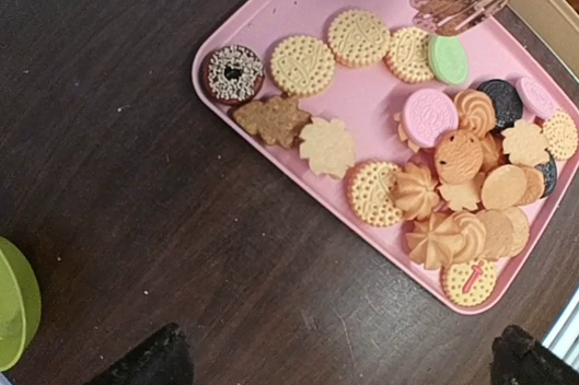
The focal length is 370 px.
If the gripper visits the black cookie seen at (x=507, y=101) and then comes home, is the outward part of the trip rightward as seen from the wrist camera? yes
From the camera's viewpoint, would 'go left of the tan cookie seen at (x=276, y=119)' be a good hint for finding the black cookie seen at (x=507, y=101)? no
Annotating this image, I draw a line starting at the gripper and ending at the tan cookie seen at (x=276, y=119). Does it head left or right? left
